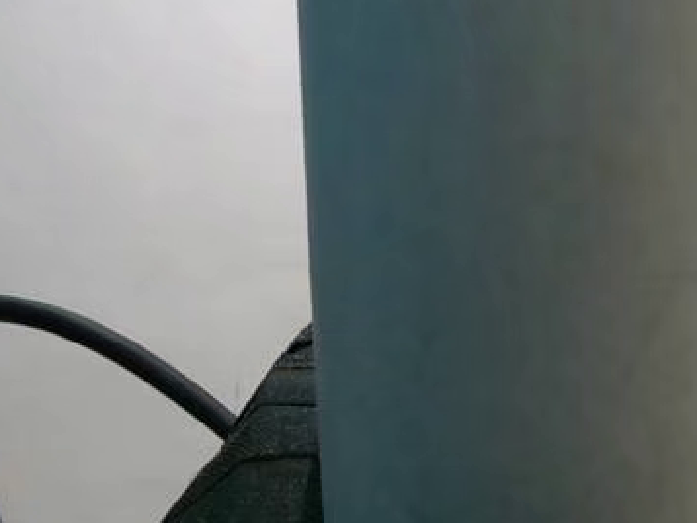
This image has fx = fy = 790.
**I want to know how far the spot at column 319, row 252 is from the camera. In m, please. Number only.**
0.062

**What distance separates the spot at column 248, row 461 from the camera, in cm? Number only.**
7.1

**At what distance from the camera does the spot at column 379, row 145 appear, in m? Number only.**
0.057

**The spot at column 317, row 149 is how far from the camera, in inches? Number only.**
2.4

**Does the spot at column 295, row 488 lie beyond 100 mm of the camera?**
nope

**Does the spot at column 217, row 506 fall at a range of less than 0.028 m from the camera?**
nope

